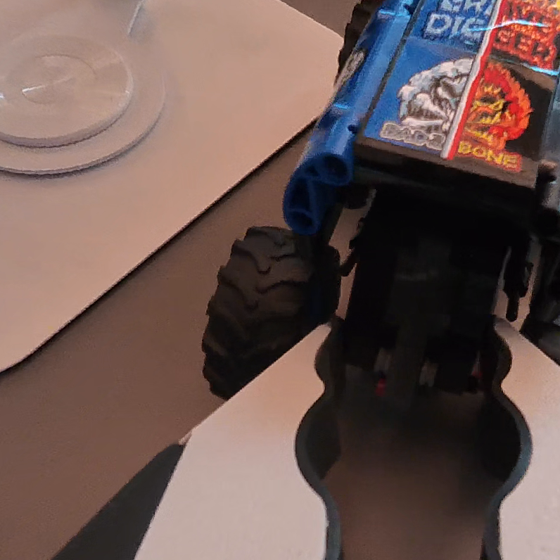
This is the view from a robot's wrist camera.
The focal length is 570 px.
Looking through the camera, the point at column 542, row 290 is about 11.7 cm away.
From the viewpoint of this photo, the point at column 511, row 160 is 10.1 cm away.
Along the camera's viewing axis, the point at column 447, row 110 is 10.9 cm out.
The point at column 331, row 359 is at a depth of 11.9 cm.
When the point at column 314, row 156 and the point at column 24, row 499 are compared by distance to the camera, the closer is the point at column 314, row 156.
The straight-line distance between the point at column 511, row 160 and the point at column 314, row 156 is 3.6 cm.
